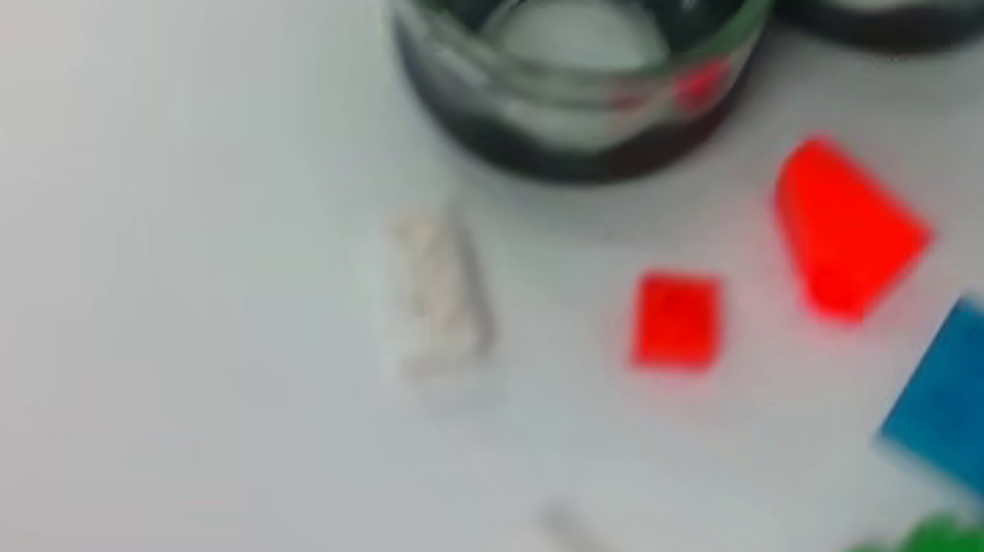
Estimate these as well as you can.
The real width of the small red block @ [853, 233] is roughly 1.2 in.
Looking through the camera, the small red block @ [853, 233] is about 13.0 in away.
